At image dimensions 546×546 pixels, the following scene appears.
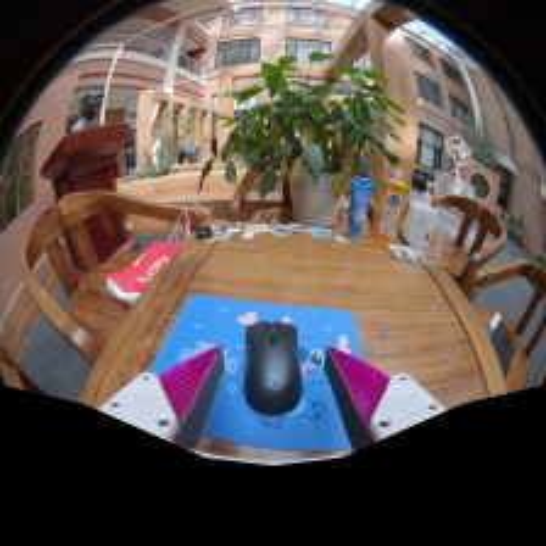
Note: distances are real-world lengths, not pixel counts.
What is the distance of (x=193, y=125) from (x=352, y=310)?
7.158m

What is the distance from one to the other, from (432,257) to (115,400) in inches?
26.71

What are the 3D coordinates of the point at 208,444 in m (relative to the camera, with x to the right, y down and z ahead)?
(-0.064, 0.169, 0.148)

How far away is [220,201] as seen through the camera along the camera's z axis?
153.4cm

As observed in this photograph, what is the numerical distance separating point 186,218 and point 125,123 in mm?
1180

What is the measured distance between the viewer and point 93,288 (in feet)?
1.837

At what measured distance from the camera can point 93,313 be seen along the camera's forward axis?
0.455 metres

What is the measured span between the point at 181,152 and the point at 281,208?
563.8cm

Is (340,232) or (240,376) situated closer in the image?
(240,376)

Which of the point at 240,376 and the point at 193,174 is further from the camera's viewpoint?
the point at 193,174

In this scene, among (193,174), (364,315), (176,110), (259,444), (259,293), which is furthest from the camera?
(176,110)

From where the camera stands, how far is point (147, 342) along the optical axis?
245 millimetres

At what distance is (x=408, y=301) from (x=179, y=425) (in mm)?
396

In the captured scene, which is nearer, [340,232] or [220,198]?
[340,232]

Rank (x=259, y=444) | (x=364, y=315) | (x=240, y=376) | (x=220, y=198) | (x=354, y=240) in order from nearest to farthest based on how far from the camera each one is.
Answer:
(x=259, y=444)
(x=240, y=376)
(x=364, y=315)
(x=354, y=240)
(x=220, y=198)

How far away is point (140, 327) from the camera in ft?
0.865

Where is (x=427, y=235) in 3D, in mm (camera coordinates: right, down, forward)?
(447, -107, 489)

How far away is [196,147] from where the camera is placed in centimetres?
532.3

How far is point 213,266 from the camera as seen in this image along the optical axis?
1.334 feet

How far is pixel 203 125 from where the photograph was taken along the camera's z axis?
18.210ft

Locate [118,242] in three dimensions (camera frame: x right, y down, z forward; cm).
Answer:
(-122.4, -23.6, 134.1)

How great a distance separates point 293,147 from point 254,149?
0.716 feet

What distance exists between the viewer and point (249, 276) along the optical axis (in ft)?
1.261
